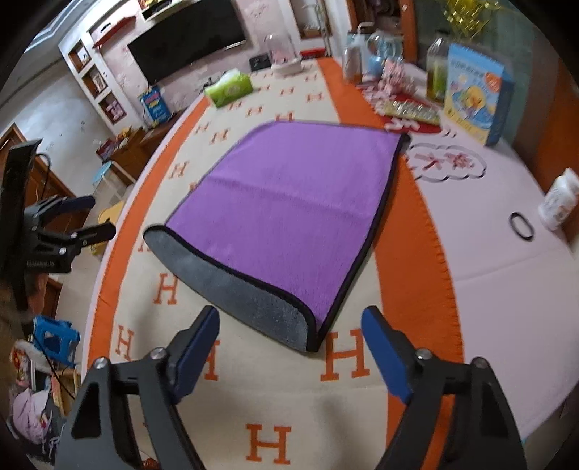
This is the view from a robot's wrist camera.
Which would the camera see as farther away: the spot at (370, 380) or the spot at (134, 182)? the spot at (134, 182)
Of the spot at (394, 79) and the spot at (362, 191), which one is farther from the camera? the spot at (394, 79)
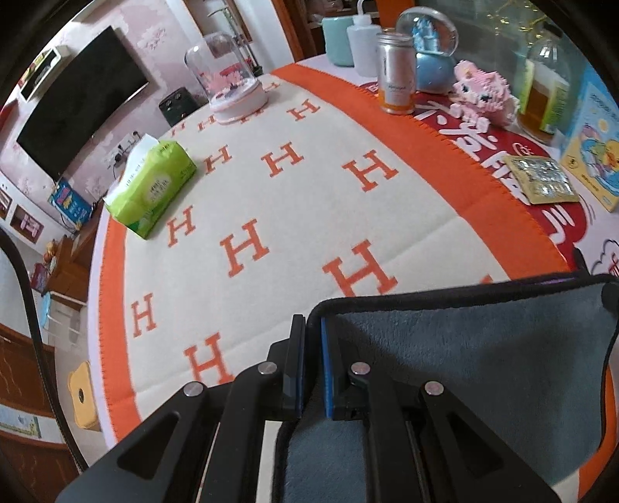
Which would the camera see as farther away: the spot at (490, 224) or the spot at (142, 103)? the spot at (142, 103)
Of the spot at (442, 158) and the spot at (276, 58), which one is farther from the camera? the spot at (276, 58)
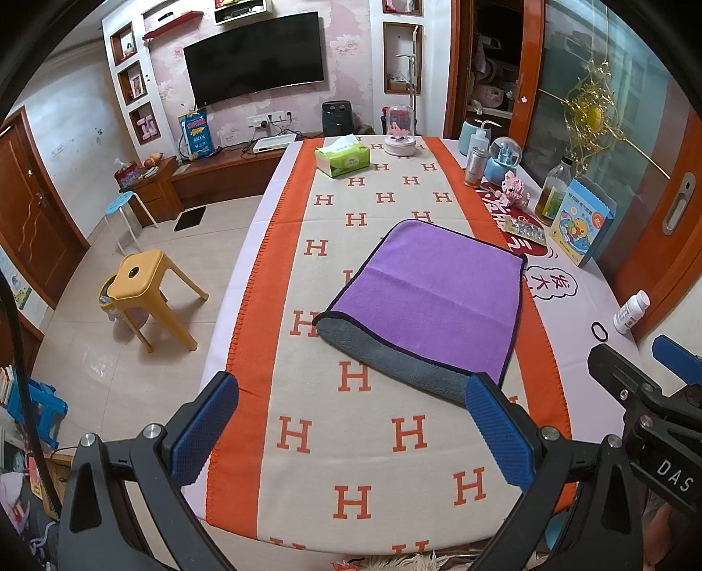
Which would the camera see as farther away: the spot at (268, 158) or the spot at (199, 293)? the spot at (268, 158)
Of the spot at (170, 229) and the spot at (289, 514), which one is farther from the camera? the spot at (170, 229)
